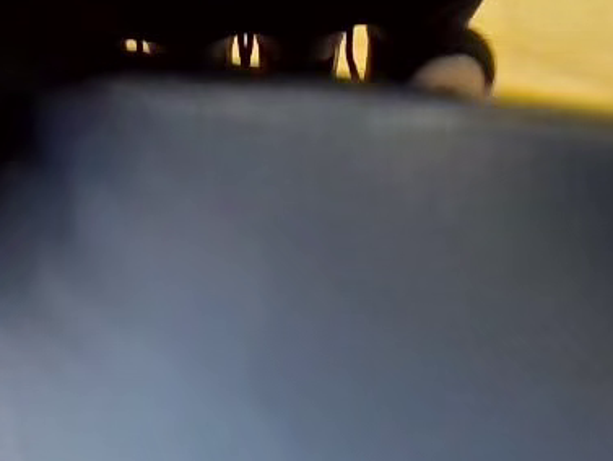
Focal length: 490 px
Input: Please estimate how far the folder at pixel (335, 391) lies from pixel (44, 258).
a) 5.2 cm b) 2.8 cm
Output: a
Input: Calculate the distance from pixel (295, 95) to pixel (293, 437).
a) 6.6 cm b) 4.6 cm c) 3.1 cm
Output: b
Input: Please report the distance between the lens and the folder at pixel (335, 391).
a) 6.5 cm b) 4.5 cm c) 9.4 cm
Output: a
